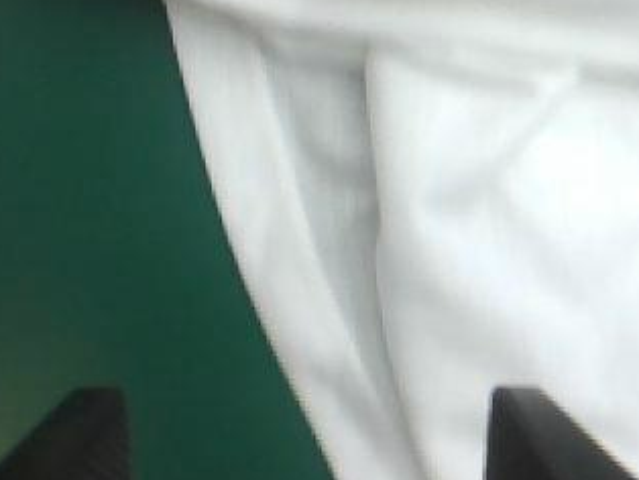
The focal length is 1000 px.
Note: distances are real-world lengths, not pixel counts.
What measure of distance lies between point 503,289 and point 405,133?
46mm

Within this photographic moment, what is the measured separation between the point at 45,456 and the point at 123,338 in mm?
165

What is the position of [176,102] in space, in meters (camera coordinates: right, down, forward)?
(-0.038, -0.036, 0.262)

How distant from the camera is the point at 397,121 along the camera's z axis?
254mm

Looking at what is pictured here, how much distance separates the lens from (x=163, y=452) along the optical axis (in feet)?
0.851

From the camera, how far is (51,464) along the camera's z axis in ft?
0.314

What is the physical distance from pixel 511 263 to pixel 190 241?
0.268 ft

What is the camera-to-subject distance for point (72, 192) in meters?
0.262

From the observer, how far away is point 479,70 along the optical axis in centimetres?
25.7

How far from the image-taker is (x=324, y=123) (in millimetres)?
260

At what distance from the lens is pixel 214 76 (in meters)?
0.261

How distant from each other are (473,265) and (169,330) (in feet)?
0.260

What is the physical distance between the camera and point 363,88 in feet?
0.851

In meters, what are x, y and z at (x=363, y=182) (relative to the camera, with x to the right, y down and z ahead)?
(0.011, -0.015, 0.258)

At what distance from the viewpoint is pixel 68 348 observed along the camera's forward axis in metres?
0.261

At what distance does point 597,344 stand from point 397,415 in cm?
5.2

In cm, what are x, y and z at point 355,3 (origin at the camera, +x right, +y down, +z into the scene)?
(0.9, -6.2, 25.9)

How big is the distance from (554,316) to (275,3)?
0.106 meters
